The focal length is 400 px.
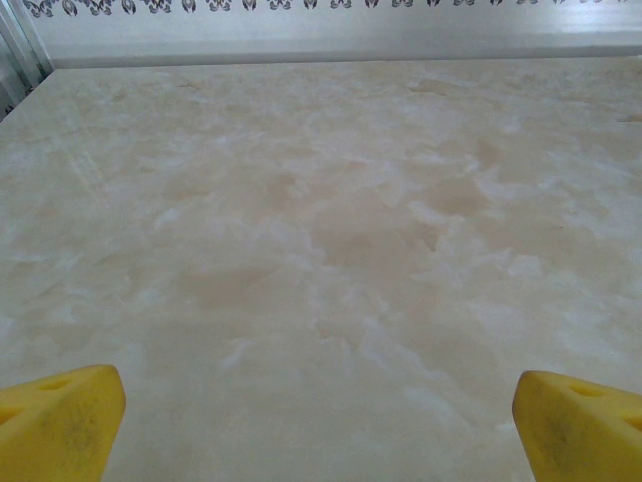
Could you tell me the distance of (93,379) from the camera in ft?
0.273

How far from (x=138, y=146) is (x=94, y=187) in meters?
0.050

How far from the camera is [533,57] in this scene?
0.404 metres

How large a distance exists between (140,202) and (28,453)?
0.207m

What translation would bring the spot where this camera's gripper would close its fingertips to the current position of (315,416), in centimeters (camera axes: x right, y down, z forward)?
(0.0, 3.5, 6.5)

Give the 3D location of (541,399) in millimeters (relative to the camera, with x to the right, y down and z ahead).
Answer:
(48, 33, 83)

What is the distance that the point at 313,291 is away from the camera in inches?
7.89

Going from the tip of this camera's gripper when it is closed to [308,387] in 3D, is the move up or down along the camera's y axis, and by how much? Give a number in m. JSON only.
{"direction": "down", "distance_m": 0.026}

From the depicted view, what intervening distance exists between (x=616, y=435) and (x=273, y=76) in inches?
14.46

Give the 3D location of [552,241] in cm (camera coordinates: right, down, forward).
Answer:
(13.3, -0.2, 21.9)

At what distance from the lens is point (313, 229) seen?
23.0 centimetres

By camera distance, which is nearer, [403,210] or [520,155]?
[403,210]

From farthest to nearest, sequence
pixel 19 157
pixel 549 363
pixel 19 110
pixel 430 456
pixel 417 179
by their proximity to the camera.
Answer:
pixel 19 110 > pixel 19 157 > pixel 417 179 > pixel 549 363 > pixel 430 456

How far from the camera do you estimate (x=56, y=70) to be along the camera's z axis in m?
0.394

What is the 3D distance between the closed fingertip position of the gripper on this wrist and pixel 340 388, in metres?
0.078

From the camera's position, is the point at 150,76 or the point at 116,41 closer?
the point at 150,76

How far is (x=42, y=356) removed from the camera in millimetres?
180

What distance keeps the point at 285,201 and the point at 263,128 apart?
89 millimetres

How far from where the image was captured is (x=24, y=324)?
0.192 m

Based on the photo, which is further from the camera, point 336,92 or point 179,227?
point 336,92

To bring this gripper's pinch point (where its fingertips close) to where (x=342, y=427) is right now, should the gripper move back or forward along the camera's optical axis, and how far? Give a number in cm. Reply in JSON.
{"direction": "forward", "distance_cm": 6.1}

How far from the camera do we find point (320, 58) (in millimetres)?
413

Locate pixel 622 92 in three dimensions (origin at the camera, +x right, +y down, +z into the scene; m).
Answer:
(0.257, -0.126, 0.326)

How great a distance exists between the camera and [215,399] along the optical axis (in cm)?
16.4

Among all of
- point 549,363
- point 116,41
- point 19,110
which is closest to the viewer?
point 549,363

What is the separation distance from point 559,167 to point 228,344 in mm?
241
